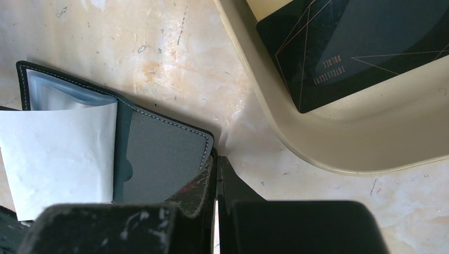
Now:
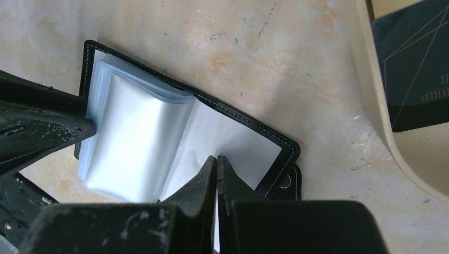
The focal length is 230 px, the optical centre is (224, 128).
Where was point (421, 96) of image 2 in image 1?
[313, 80]
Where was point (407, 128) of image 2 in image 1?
[311, 108]
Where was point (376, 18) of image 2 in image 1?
[258, 20]
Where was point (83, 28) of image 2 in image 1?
[20, 54]
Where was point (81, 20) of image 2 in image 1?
[16, 48]
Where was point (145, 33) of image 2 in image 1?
[80, 53]
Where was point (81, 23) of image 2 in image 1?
[17, 50]
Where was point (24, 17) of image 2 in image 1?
out of view
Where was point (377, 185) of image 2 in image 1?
[302, 160]
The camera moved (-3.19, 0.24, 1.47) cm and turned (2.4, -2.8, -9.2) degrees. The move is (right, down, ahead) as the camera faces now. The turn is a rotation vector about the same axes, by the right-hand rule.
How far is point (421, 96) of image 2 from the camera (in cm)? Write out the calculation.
Same point in image 1: (313, 80)
Lens distortion: small
Corrected for the turn = (313, 80) rotated by (-2.4, 2.8, 9.2) degrees = (331, 105)
Disparity in x = 331 - 421 = -90 px
Pixels from centre = 331 - 224 = 107 px
Depth = (focal length * move right - pixels from centre * move ahead) / disparity = (230 * (-3.19) - 107 * 1.47) / (-90) = (-733.7 - 157.29) / (-90) = -890.99 / (-90) = 9.9 cm
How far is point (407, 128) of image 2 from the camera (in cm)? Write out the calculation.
Same point in image 1: (311, 108)
Lens distortion: small
Corrected for the turn = (311, 108) rotated by (-2.4, 2.8, 9.2) degrees = (325, 133)
Disparity in x = 325 - 407 = -82 px
Pixels from centre = 325 - 224 = 101 px
Depth = (focal length * move right - pixels from centre * move ahead) / disparity = (230 * (-3.19) - 101 * 1.47) / (-82) = (-733.7 - 148.47) / (-82) = -882.17 / (-82) = 10.8 cm
